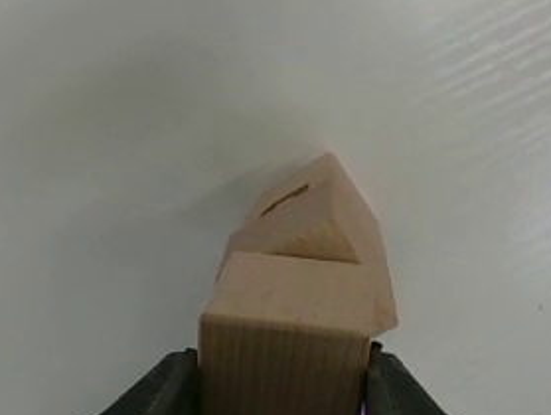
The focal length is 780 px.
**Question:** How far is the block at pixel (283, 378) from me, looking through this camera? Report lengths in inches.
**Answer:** 5.2

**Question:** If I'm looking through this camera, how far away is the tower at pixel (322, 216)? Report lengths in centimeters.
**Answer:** 16.4

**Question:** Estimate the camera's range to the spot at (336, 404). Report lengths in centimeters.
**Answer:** 13.2

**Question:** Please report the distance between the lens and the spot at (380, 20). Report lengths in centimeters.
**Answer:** 23.1

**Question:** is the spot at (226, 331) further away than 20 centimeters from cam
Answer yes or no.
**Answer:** no

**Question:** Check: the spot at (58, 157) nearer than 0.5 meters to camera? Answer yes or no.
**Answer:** yes

